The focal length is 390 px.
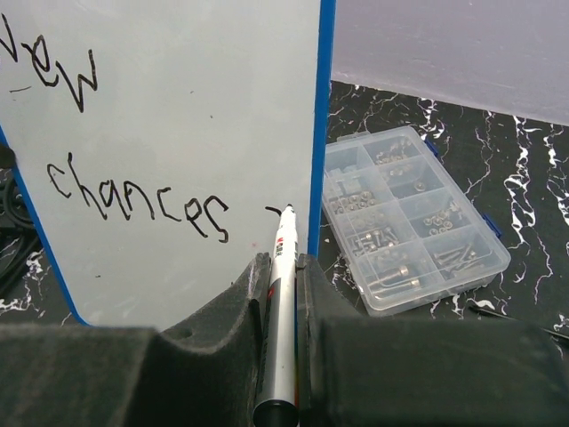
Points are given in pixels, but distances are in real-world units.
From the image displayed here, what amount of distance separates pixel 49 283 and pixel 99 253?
0.552 ft

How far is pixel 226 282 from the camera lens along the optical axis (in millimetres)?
259

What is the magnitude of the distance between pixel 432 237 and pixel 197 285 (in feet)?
0.705

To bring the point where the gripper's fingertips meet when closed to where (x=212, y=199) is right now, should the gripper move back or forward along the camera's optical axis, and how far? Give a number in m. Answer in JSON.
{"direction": "forward", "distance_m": 0.077}

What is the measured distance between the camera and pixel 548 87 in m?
0.476

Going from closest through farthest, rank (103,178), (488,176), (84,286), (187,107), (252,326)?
(252,326)
(187,107)
(103,178)
(84,286)
(488,176)

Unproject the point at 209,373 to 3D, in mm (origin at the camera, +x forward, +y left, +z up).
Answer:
(46, 9, -19)

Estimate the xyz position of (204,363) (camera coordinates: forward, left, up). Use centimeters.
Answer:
(4.5, 0.9, -1.7)

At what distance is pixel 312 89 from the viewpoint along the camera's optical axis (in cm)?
17.6

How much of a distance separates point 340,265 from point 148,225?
20.3 centimetres

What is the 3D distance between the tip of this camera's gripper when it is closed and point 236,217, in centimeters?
8.5

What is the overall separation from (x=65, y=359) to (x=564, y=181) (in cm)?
53.0

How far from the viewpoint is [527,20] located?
1.444 ft

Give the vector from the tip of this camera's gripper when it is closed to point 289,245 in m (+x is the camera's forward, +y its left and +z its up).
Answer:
(0.010, -0.002, 0.006)

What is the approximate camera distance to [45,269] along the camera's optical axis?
41.6 cm

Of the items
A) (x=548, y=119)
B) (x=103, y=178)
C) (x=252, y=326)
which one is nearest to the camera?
(x=252, y=326)

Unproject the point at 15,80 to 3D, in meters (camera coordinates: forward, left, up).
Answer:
(0.224, 0.152, 0.075)

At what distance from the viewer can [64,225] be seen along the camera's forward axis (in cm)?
27.8

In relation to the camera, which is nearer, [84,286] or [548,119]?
[84,286]

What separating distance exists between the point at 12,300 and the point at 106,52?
1.039 ft

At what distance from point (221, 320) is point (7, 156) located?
0.244 meters

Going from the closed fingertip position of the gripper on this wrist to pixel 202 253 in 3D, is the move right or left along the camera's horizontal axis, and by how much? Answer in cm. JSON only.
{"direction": "left", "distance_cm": 5.3}

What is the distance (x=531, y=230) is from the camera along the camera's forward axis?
1.290 feet

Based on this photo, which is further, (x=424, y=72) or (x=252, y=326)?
(x=424, y=72)

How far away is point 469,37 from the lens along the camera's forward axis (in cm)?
48.1

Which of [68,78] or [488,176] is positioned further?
[488,176]

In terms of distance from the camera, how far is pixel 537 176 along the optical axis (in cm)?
43.8
